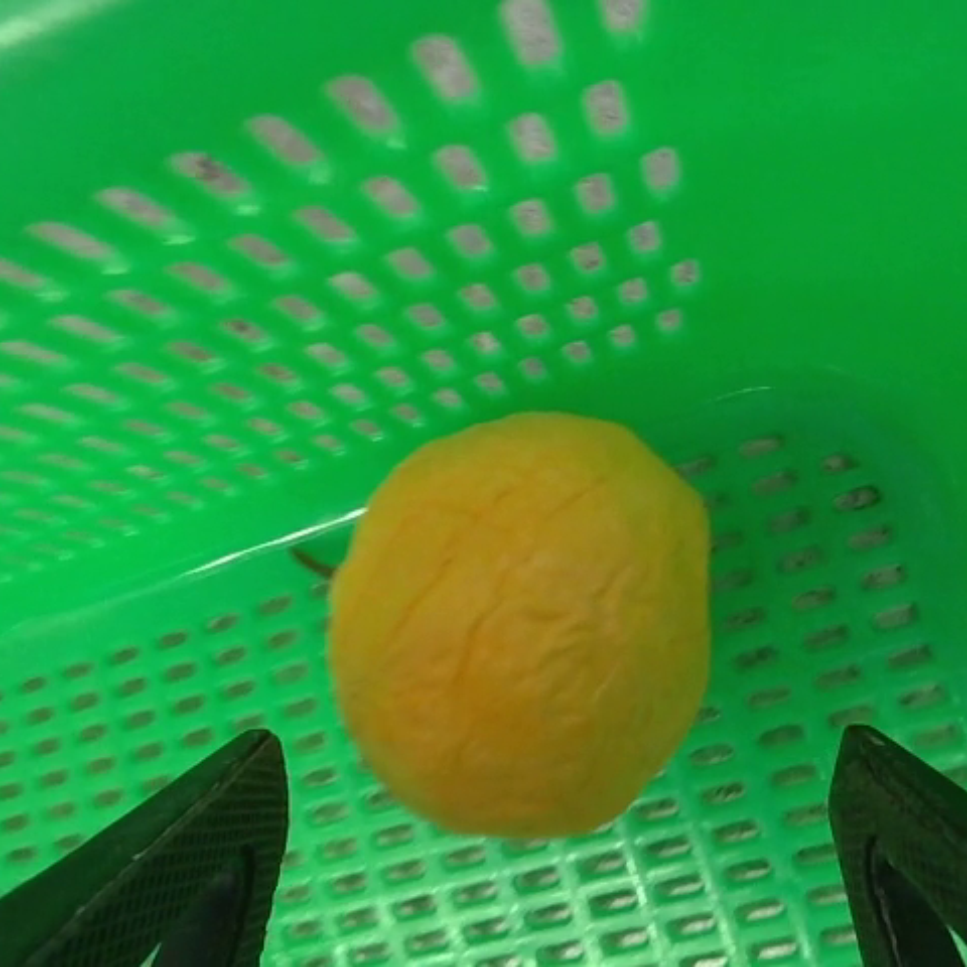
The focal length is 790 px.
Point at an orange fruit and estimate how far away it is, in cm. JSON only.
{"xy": [518, 643], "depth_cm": 9.1}
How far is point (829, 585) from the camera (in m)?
0.128
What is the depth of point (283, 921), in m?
0.149
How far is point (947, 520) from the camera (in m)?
0.123
